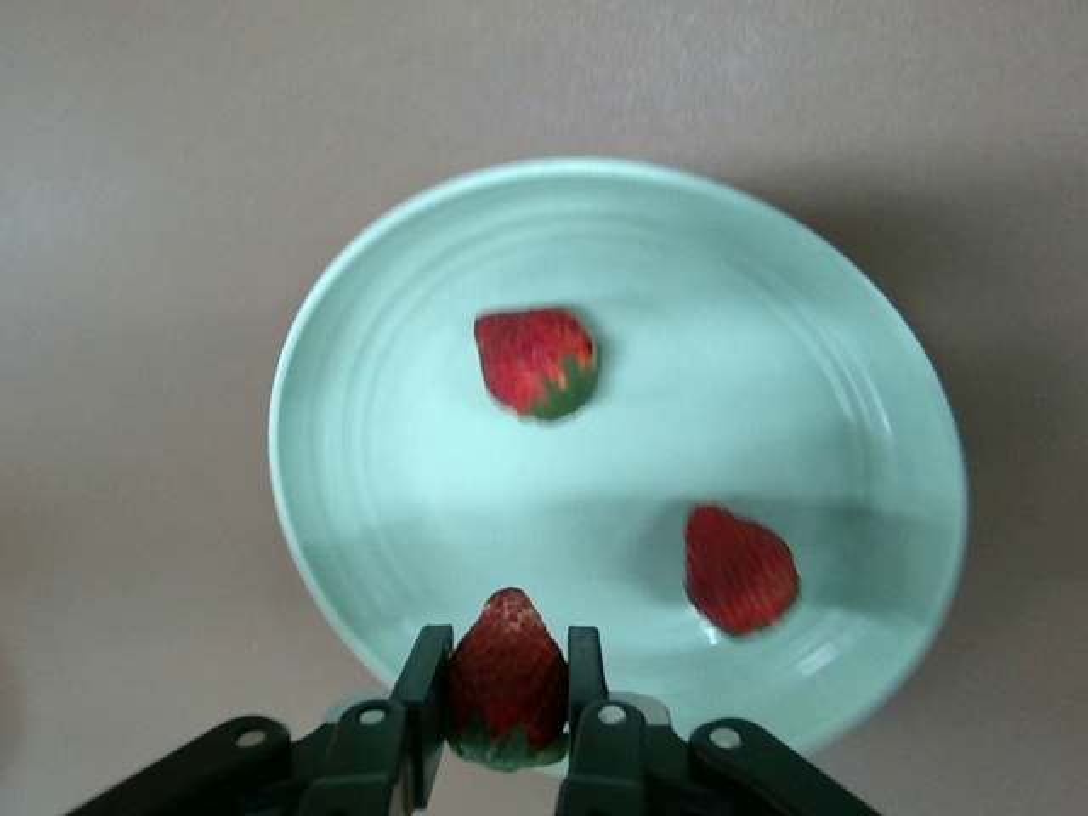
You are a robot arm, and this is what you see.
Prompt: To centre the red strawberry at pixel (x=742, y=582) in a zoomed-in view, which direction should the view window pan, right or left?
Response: right

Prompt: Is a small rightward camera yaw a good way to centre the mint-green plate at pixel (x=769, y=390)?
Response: yes

